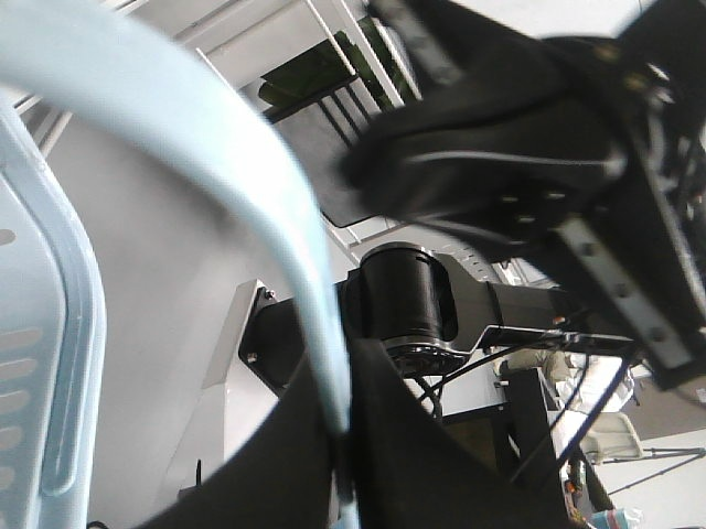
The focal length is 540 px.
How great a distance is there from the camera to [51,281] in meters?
0.259

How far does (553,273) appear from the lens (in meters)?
0.198

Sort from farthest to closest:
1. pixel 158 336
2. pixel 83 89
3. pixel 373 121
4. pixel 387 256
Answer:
pixel 158 336 > pixel 387 256 > pixel 373 121 > pixel 83 89

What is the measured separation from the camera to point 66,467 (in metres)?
0.232

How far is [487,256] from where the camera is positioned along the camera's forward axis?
7.57 inches

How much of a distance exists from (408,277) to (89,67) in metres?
0.373

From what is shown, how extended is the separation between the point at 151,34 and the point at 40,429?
23.3cm

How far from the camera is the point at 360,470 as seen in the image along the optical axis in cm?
8.3

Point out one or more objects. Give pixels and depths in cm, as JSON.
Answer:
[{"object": "handle", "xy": [220, 122], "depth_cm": 6.9}]

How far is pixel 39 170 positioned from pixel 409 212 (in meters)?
0.168

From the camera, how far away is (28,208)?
242mm

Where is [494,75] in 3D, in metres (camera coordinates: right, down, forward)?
(0.047, -0.050, 0.166)

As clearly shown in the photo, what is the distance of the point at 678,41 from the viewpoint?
0.196 meters

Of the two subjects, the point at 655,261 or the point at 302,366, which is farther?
the point at 655,261

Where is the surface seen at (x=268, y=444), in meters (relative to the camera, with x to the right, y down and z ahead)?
(-0.010, 0.029, 0.076)

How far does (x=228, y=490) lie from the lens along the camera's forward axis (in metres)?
0.064

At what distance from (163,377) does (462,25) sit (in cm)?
138.6

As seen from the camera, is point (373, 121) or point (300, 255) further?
point (373, 121)
